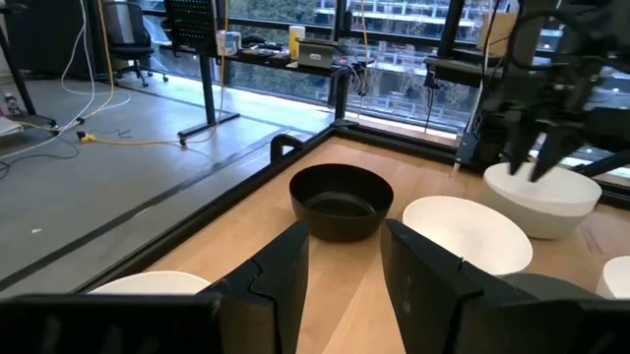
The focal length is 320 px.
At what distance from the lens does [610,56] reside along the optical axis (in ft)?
1.186

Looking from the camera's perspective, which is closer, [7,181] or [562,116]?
[562,116]

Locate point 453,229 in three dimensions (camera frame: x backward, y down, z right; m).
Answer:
(-0.472, 0.073, 0.201)

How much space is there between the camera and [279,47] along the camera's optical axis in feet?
7.733

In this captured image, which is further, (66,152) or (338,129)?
(66,152)

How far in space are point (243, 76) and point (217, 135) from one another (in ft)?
4.131

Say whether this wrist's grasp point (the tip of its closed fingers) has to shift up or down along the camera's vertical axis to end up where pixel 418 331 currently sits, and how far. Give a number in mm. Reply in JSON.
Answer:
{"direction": "down", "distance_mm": 17}

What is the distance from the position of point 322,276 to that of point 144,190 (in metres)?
2.069

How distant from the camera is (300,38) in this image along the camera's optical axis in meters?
2.064

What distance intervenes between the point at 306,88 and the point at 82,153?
2280mm

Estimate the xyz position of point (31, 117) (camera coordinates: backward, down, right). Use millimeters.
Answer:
(-2886, -577, -2626)

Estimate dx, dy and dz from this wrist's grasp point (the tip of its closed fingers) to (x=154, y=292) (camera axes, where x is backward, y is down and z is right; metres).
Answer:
(-0.205, 0.093, -0.173)

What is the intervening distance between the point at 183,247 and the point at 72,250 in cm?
159.4

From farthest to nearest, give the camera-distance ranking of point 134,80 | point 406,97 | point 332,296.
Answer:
point 134,80, point 406,97, point 332,296

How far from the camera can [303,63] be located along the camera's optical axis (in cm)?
206.1

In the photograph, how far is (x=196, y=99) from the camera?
3.815 m

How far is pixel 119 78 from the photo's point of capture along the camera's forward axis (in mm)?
4392

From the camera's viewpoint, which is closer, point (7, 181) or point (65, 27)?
point (7, 181)

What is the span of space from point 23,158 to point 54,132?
0.503 m

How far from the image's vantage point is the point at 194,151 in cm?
265.5

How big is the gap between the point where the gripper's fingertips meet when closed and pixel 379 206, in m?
0.413

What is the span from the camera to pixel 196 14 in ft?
7.206

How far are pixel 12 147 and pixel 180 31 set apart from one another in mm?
1674

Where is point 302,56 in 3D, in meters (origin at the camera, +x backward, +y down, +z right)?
(-2.046, -0.798, -0.097)

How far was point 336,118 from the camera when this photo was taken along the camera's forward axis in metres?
2.499

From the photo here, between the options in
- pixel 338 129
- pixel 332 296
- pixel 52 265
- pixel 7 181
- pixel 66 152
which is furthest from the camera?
pixel 66 152

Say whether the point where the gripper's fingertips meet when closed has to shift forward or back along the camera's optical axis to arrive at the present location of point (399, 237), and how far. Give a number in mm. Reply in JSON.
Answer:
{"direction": "back", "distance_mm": 22}
